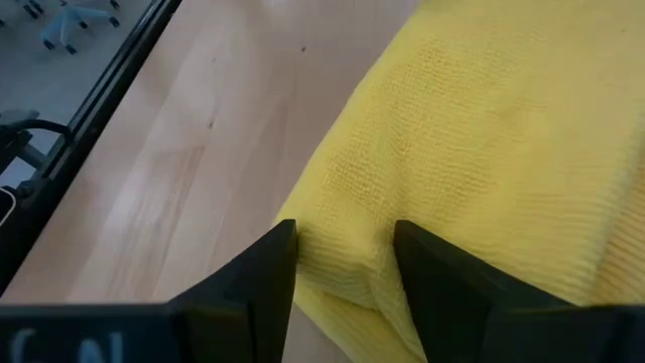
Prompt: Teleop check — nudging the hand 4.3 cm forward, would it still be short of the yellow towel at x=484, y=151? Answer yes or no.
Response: no

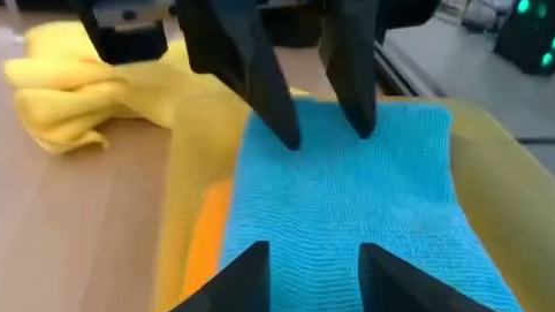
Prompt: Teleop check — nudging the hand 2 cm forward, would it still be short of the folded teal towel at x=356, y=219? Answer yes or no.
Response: yes

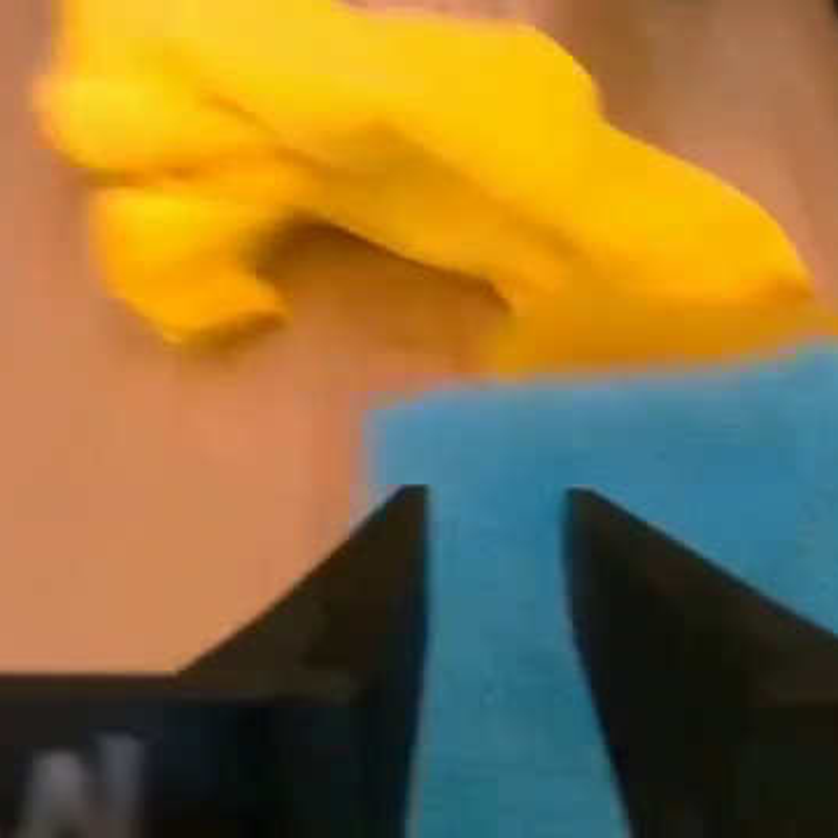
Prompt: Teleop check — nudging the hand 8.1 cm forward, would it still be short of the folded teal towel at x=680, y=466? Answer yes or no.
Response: no

